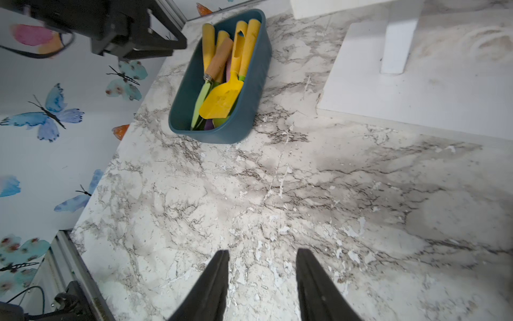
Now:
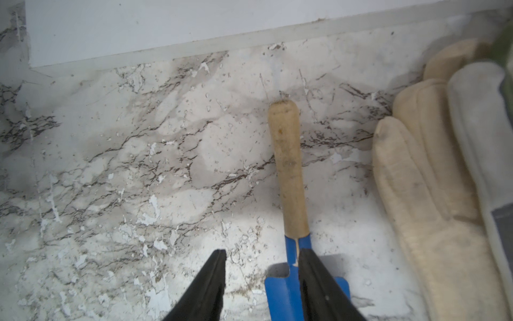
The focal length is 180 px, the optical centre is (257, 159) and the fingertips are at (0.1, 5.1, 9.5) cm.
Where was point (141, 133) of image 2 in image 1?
[370, 171]
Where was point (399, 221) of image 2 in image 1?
out of view
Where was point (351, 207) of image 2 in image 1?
out of view
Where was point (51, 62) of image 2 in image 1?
[328, 108]
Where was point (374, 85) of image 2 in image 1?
out of view
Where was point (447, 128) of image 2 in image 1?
out of view
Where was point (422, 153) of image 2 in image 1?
out of view
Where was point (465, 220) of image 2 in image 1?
out of view
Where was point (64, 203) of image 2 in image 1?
[289, 188]
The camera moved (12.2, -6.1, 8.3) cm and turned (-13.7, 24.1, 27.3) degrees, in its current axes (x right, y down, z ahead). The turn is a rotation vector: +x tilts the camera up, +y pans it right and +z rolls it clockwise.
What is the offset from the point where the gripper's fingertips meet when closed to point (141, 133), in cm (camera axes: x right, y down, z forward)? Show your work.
In image 1: (370, 171)
Lens distortion: small
Without the rotation = (370, 171) rotated by (13.7, -24.1, -27.3) degrees = (271, 99)
Parallax in x = 271 - 141 = 130 px
Pixels from centre = 271 - 257 = 14 px
Depth = (focal length · move right - pixels from centre · move ahead) / parallax = (180 · 12.2 - 14 · 8.3) / 130 = (2196 - 116.2) / 130 = 2079.8 / 130 = 16.0 cm
Right of the camera = (x - centre x) · depth / focal length = (141 - 257) · 16.0 / 180 = -10.3 cm
Down from the camera = (y - centre y) · depth / focal length = (133 - 159) · 16.0 / 180 = -2.3 cm
Offset = (right, down, depth) - fingertips = (-10.3, -2.3, 16.0) - (0.1, 5.1, 9.5) = (-10.4, -7.4, 6.5) cm
If I closed now, would that point be between the fingertips? no
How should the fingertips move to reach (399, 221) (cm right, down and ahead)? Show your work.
In image 1: out of view, so can't triangulate
Depth ≈ 12.2 cm
Right of the camera ≈ 9.6 cm
Down from the camera ≈ 3.9 cm
Offset = (right, down, depth) - fingertips = (9.6, 3.9, 12.2) - (0.1, 5.1, 9.5) = (9.5, -1.2, 2.7) cm
If I closed now, would that point be between the fingertips? no
